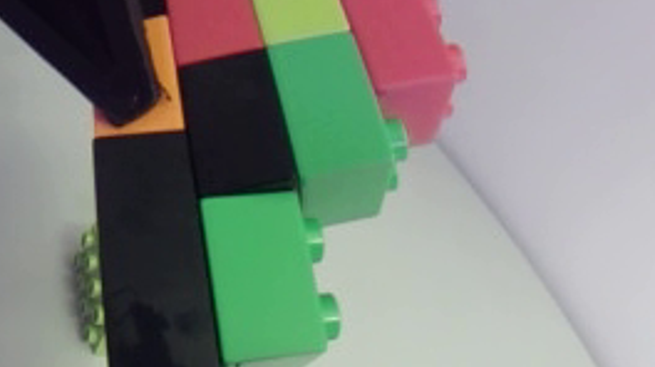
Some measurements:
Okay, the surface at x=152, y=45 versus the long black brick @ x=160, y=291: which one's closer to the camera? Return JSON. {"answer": "long black brick @ x=160, y=291"}
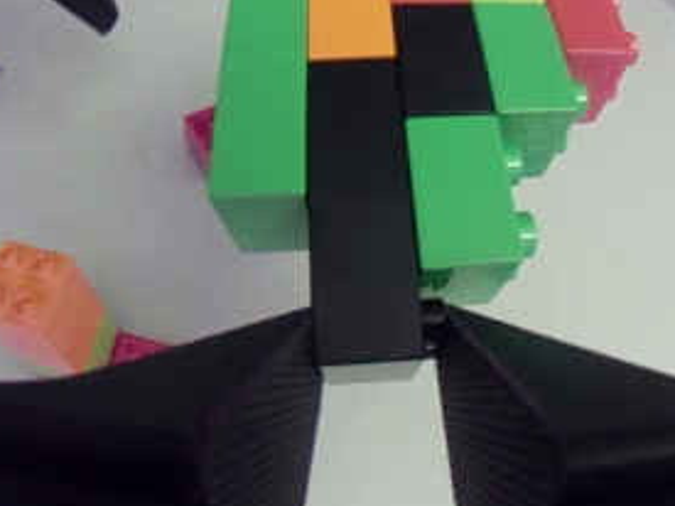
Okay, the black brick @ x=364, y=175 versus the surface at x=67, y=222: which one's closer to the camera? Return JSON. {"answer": "black brick @ x=364, y=175"}
